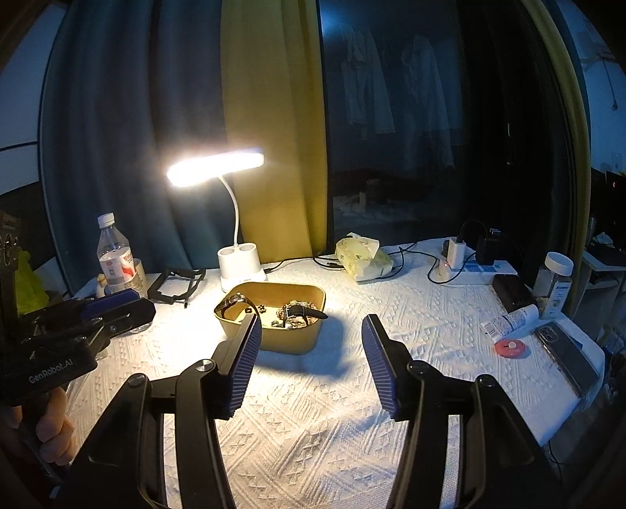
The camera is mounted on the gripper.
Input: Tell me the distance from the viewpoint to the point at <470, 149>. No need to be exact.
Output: I'd say 66 centimeters.
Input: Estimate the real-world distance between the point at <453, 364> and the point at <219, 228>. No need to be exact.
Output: approx 57 centimeters
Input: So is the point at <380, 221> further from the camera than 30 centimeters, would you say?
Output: Yes.
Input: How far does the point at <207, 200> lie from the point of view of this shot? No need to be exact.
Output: Close to 53 centimeters.
